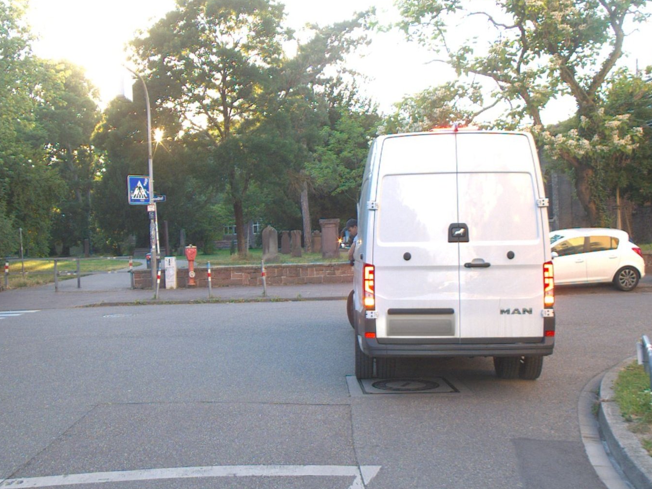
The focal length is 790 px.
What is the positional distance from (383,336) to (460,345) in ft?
2.45

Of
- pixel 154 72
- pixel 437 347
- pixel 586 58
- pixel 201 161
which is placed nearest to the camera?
pixel 437 347

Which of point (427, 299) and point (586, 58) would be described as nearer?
point (427, 299)

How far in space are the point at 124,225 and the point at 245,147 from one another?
30.9 m

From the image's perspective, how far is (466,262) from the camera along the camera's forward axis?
7.74 meters

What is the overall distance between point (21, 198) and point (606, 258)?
84.2ft

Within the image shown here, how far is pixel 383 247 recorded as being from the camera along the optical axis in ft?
25.7

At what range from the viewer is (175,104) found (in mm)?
39652

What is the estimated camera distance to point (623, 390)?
24.1ft

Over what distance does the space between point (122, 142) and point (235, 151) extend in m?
5.82

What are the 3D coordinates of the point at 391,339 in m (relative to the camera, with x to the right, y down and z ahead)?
(0.65, 0.90, 7.82)

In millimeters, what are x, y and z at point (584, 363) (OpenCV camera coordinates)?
(3206, 1405, 9888)

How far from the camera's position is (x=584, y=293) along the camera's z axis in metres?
20.1

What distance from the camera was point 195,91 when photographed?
4005 cm

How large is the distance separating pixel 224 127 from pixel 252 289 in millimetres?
20214

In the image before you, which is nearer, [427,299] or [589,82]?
[427,299]

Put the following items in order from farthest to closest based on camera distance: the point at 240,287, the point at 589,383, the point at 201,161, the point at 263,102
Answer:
1. the point at 263,102
2. the point at 201,161
3. the point at 240,287
4. the point at 589,383

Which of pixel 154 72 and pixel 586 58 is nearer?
pixel 586 58

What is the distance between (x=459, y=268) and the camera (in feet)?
25.4

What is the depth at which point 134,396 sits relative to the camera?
26.1 feet

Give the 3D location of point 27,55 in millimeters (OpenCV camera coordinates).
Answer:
(-11468, -6931, 29741)

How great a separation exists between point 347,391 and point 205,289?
1604 centimetres

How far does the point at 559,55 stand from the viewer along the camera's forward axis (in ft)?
72.0
